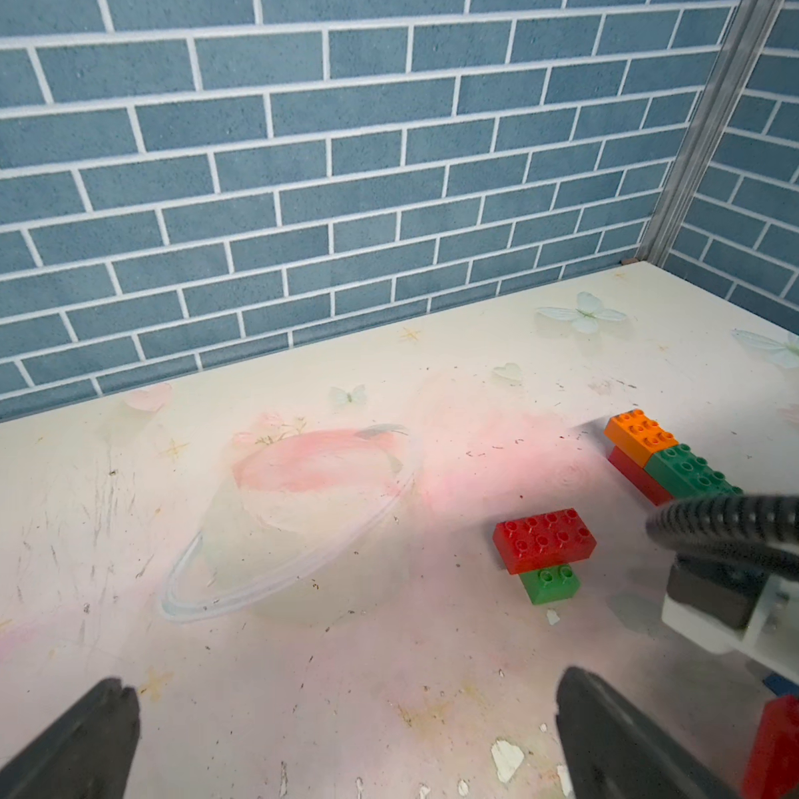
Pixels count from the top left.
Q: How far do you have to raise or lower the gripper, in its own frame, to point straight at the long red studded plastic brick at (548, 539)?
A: down by 128 mm
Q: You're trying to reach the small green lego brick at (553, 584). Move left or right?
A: right
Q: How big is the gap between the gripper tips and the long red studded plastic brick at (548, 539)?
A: 276 mm
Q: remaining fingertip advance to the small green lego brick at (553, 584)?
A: 181 mm
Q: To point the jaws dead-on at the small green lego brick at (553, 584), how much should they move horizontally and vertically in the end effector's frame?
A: right by 152 mm; down by 155 mm
